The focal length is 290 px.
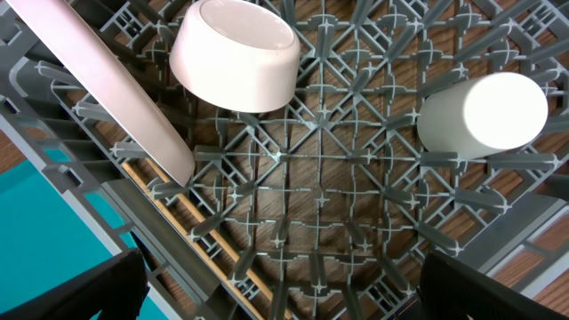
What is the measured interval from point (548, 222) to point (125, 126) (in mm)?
354

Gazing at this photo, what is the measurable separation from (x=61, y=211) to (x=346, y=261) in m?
0.353

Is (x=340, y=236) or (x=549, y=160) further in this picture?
(x=340, y=236)

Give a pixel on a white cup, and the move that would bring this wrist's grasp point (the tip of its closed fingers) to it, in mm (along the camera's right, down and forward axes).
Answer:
[484,112], offset (151, -69, 118)

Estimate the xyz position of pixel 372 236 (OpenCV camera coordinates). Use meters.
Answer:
(0.101, 0.088, 0.323)

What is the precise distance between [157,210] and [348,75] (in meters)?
0.268

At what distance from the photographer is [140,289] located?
94 millimetres

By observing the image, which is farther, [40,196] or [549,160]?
[40,196]

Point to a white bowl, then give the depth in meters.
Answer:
[236,53], 0.215 meters

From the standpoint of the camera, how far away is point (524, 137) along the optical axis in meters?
0.210

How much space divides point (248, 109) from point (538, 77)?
0.925 feet

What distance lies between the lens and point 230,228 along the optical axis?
1.112 feet

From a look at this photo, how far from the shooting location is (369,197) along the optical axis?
1.064 ft

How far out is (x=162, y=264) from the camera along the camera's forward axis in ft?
0.911

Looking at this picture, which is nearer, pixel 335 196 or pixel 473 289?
pixel 473 289

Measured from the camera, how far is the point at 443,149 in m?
0.271

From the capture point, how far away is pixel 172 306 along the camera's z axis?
24.6 centimetres

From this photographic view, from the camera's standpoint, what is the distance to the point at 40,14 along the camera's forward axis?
0.466ft

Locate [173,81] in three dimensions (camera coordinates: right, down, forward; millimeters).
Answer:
(-129, -92, 343)
